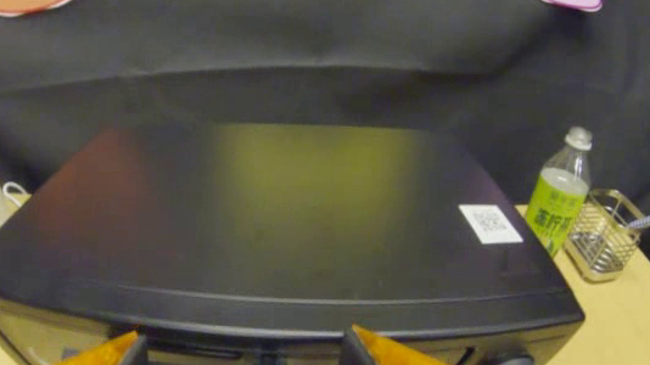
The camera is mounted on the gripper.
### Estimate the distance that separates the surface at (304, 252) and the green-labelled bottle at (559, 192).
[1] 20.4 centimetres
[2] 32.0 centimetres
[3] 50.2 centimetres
2

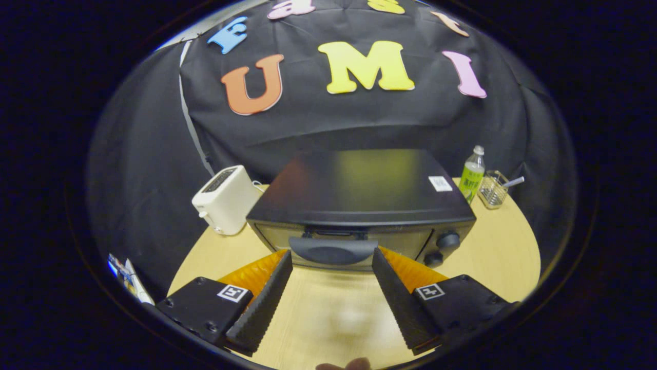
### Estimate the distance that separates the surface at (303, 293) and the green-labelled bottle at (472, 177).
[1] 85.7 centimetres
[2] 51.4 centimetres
2

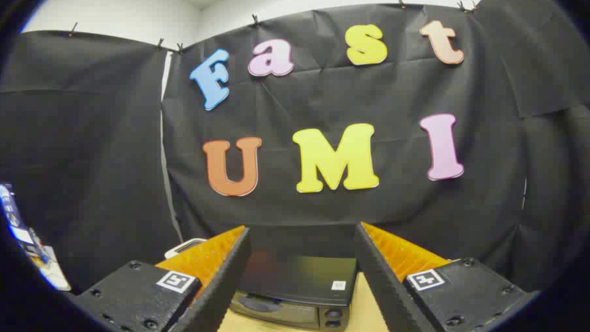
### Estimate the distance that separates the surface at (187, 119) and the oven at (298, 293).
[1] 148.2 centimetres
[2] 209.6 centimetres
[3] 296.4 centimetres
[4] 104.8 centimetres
4

